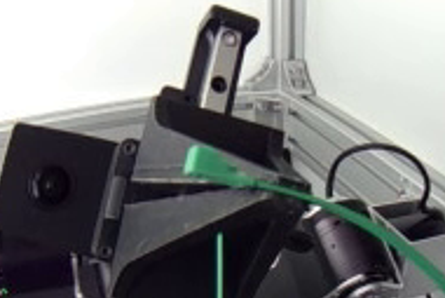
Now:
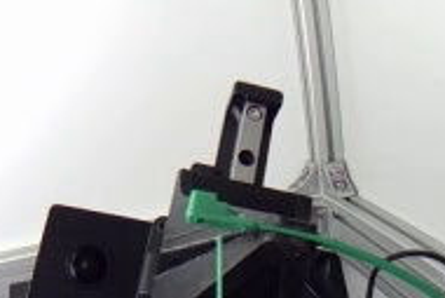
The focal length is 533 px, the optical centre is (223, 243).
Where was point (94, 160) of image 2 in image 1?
[53, 41]
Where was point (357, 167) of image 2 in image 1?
[317, 66]
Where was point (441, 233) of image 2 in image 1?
[400, 136]
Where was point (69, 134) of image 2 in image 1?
[29, 14]
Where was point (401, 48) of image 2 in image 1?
out of view
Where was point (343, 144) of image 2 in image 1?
[305, 42]
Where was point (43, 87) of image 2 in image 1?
out of view
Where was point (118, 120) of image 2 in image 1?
[80, 2]
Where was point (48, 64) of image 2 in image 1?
out of view
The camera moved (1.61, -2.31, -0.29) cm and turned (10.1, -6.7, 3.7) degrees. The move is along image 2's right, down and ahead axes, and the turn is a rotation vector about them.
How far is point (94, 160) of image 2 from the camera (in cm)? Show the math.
In image 1: (53, 41)
Lens distortion: too large to triangulate
Estimated depth ≈ 69.9 cm
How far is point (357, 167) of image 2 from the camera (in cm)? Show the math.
In image 1: (317, 66)
Lens distortion: too large to triangulate
Estimated depth ≈ 70.0 cm
